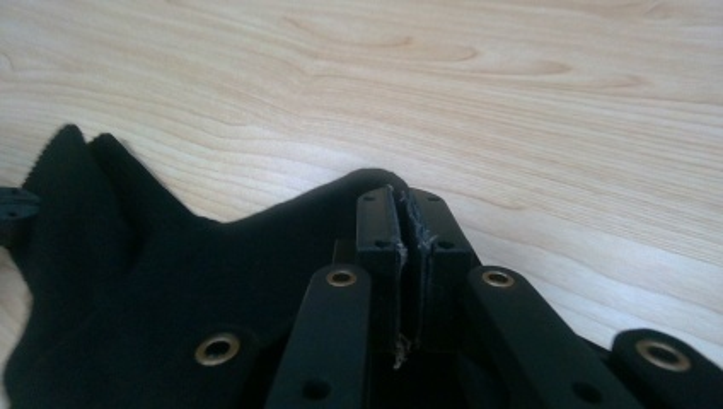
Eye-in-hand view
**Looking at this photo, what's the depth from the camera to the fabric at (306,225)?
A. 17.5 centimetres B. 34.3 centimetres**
A

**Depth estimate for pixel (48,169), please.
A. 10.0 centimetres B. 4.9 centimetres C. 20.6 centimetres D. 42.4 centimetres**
C

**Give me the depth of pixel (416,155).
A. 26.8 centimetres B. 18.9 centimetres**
B

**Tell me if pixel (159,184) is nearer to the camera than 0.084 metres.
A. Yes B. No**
B

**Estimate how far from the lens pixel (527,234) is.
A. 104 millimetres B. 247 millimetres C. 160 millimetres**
C

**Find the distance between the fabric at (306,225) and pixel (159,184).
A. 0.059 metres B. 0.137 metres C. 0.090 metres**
C

